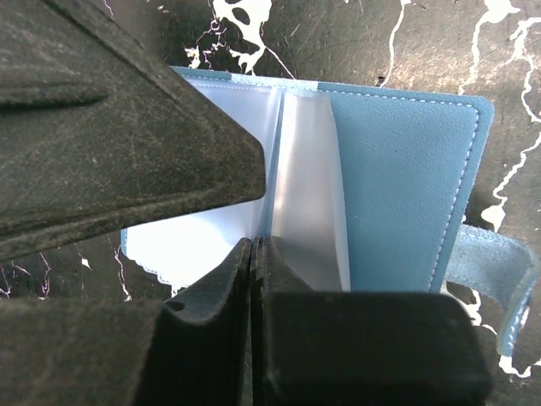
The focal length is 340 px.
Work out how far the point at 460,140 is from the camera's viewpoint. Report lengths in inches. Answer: I'd estimate 4.1 in.
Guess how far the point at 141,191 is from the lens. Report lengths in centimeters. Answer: That's 6.2 cm.
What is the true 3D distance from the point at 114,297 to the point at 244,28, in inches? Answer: Approximately 6.7 in.
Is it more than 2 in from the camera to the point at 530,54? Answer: Yes
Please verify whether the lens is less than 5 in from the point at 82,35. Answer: Yes
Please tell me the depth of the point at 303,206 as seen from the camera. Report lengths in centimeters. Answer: That's 13.5 cm.
